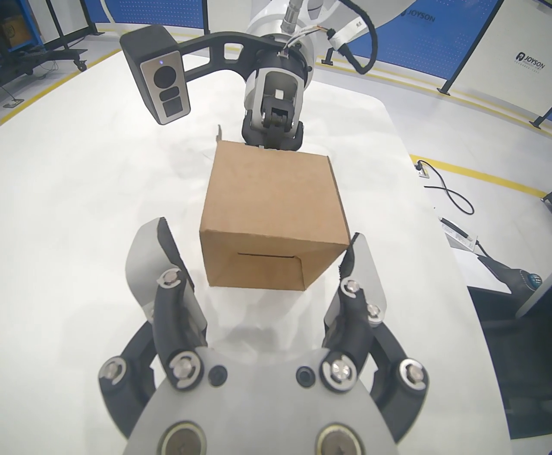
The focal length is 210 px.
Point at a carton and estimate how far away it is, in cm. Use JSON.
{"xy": [271, 203], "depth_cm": 11.5}
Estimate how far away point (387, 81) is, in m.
2.31
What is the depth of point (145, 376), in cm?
7.1
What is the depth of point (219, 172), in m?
0.13
